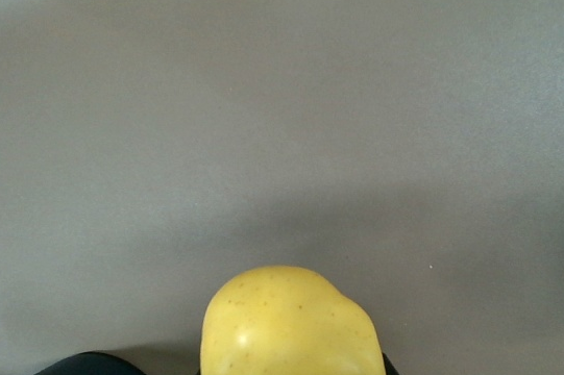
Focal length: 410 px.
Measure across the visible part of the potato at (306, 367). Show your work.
Real size ≈ 5.6 cm
Edge pixels: (200, 367), (383, 367)
Size in pixels = 383 - 200 = 183 px
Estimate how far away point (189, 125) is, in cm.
30.3
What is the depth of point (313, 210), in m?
0.289
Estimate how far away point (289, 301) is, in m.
0.122
